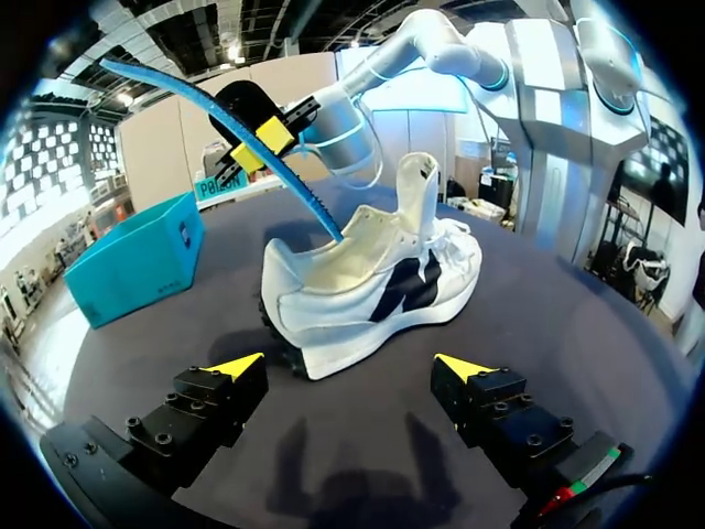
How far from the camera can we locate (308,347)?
193mm

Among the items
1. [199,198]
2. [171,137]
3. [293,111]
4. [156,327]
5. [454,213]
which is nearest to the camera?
[293,111]

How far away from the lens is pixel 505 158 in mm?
1980

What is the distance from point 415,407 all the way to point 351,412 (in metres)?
0.054

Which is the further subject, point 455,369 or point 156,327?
point 156,327

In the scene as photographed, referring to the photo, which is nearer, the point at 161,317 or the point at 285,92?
the point at 161,317

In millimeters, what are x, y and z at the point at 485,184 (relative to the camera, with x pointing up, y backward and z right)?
(964, -2183, 1517)

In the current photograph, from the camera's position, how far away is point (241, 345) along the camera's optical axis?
0.793 feet

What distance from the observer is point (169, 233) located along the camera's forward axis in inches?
11.81

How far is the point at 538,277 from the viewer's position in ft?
0.944

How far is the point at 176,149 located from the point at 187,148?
0.134 m

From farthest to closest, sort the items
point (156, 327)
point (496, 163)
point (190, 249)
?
1. point (496, 163)
2. point (190, 249)
3. point (156, 327)

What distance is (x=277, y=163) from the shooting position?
0.104 meters

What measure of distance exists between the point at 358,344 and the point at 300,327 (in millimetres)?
60

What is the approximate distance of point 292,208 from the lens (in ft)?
2.217

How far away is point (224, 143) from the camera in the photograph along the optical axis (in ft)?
4.909

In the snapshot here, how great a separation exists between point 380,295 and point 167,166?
2659 mm

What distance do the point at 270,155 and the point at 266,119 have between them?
0.152 meters

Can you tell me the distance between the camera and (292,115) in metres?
0.197

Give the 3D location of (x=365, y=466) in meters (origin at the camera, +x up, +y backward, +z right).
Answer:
(-0.146, -0.127, 0.011)

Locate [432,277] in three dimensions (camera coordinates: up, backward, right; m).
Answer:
(-0.007, -0.227, 0.083)

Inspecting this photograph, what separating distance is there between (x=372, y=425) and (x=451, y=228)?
0.681 feet

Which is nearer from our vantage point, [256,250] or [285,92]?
[256,250]
